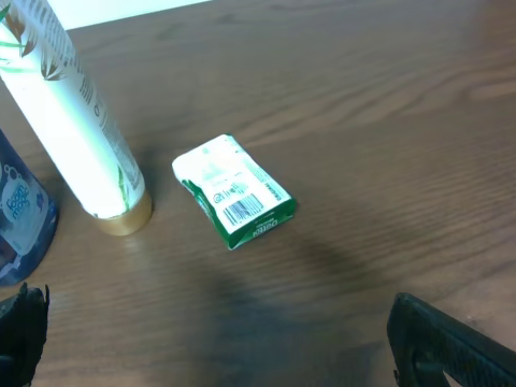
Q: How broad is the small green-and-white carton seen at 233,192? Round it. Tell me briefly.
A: Around 5 cm across.
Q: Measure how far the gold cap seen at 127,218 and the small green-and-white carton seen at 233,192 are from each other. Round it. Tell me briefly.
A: 8 cm or so.
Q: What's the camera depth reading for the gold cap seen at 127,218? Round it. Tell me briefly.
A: It's 25 cm away.
